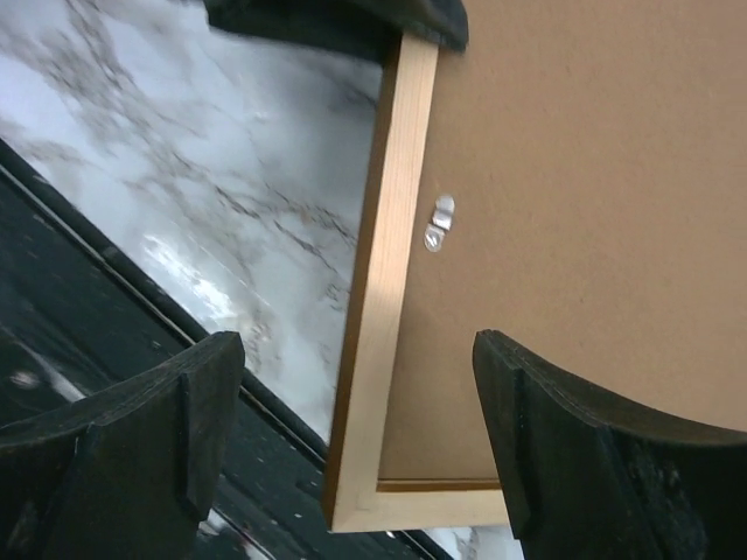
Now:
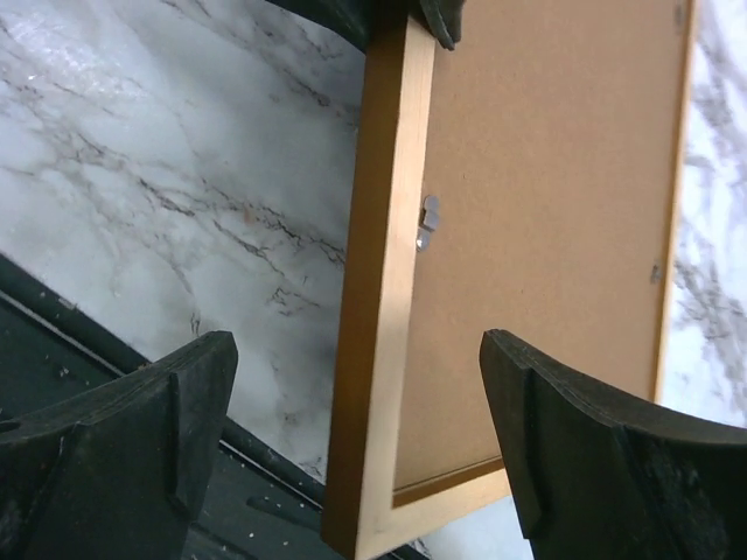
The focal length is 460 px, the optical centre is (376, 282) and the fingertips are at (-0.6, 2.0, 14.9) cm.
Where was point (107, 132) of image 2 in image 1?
[194, 150]
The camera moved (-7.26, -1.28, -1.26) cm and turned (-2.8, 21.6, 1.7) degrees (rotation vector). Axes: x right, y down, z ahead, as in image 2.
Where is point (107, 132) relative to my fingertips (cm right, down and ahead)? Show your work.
In image 1: (194, 150)
Lens distortion: small
Without the rotation = (194, 150) rotated by (2.8, -21.6, -1.7) degrees = (-68, 94)
Shift in x = -68 - 107 = -175 px
Pixels from centre = -68 - 376 = -444 px
Depth = (focal length * move right - pixels from centre * move ahead) / shift = (460 * (-7.26) - (-444) * (-1.26)) / (-175) = (-3339.6 - 559.44) / (-175) = -3899.04 / (-175) = 22.3 cm
Right of the camera: about -13.2 cm
Down from the camera: about -7.4 cm
From the fingertips = (right, down, depth) - fingertips = (-13.2, -7.4, 22.3) - (-0.6, 2.0, 14.9) = (-12.6, -9.4, 7.4) cm
Between the fingers? no
